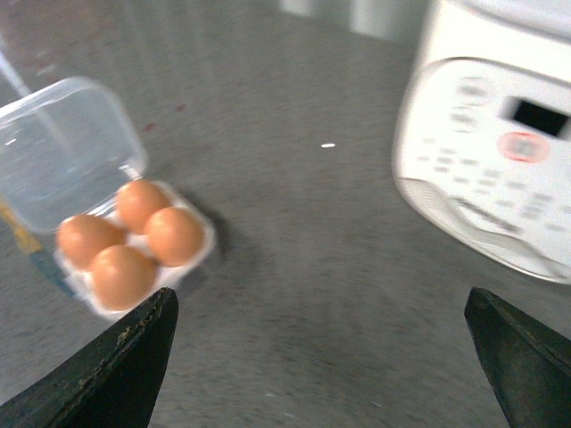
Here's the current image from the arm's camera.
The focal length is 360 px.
Guess how far the spot at (492,326) is from the lens. No need to be exact.
Answer:
9cm
Farther one, the spot at (418,200) or the spot at (326,57)?
Answer:
the spot at (326,57)
what is distance of the spot at (395,413) to the camera
No need to be exact.
Answer:
22cm
Give the depth of the spot at (207,271) relative to the camera. No need to be exact.
Answer:
29cm
Judge whether the spot at (366,360) lies more than 40cm away from the camera.
Answer:
no
Would the spot at (87,251) be more than 61cm from the camera in this shot?
Answer:
no
